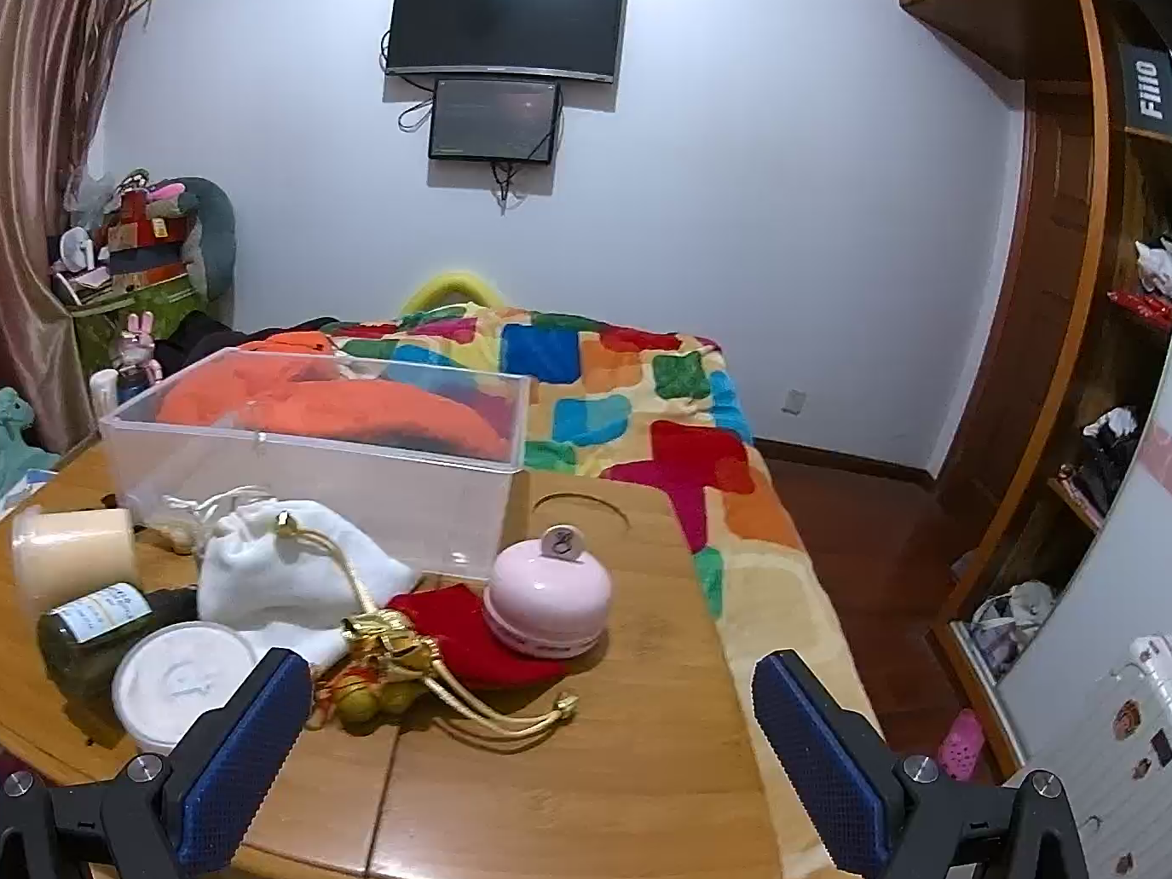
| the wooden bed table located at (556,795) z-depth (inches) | 7.2 |
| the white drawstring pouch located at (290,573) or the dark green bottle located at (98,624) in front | dark green bottle |
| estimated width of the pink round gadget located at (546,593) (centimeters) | 6.2 |
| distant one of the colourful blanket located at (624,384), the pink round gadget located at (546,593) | colourful blanket |
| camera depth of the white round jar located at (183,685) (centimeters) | 15.8 |
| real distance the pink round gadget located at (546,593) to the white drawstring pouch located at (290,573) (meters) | 0.115 |
